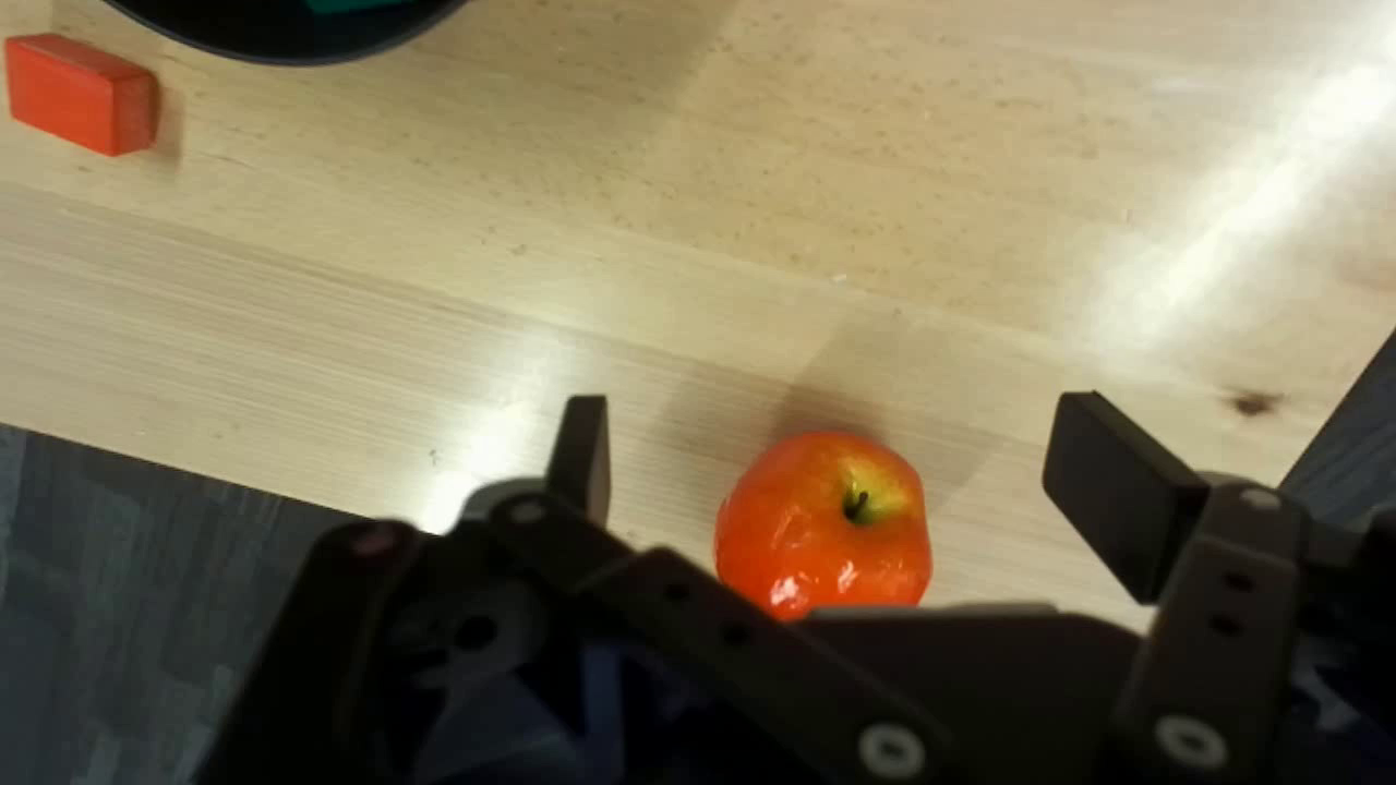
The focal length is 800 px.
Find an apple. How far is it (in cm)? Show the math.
Location: (822, 524)
Edges: (715, 536), (925, 511)
Apparent span = sqrt((925 - 715)^2 + (536 - 511)^2) = 211 px
Physical span ≈ 7.3 cm
Depth = focal length * physical span / apparent span = 800 * 7.3 / 211 = 27.7 cm
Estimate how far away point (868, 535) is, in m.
0.27
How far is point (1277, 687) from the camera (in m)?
0.07
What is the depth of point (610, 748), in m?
0.10
